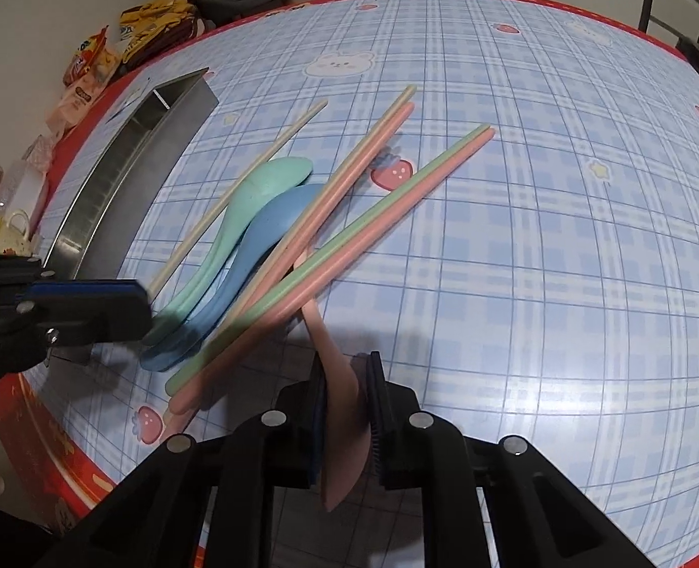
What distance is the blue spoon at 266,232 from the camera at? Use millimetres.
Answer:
153 mm.
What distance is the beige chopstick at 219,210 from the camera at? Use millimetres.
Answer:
187 mm.
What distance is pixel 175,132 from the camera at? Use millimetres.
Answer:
215 mm.
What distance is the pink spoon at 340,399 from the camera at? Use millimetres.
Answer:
105 mm.
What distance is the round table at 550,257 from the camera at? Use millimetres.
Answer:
129 mm.
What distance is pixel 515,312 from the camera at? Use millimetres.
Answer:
126 mm.
